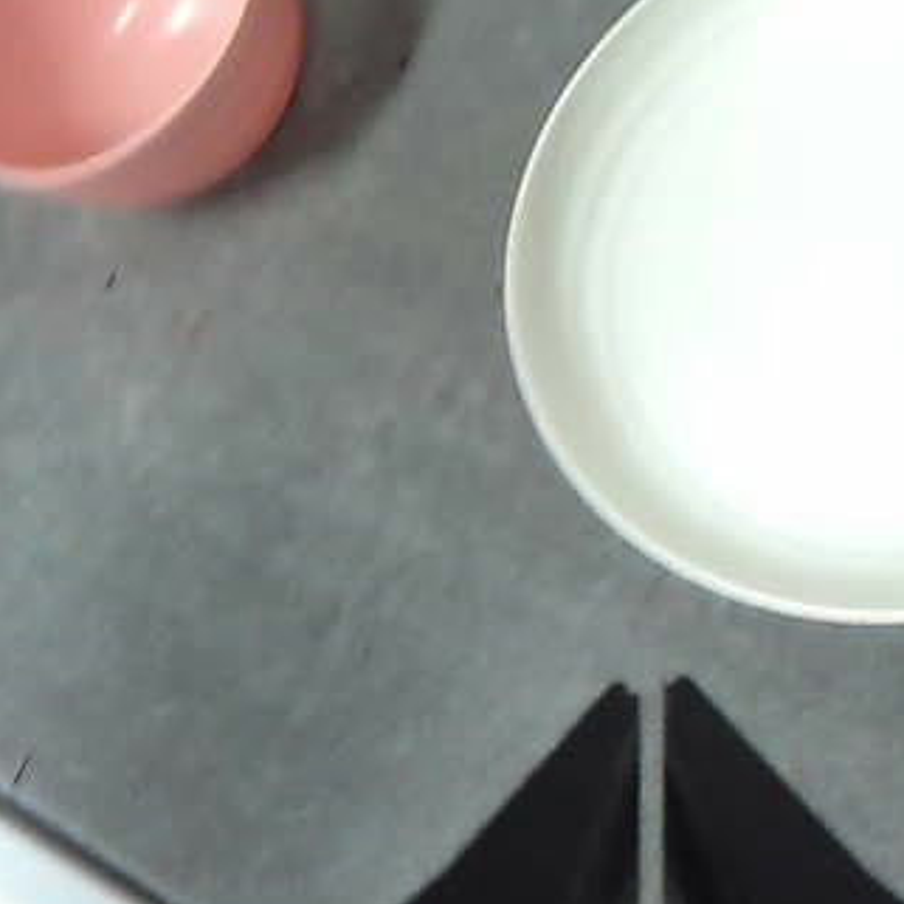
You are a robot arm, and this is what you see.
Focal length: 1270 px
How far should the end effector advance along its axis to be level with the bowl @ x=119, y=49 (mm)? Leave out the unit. 339
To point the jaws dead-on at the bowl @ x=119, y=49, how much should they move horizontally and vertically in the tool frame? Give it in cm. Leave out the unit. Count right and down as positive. (-17.6, -3.3)
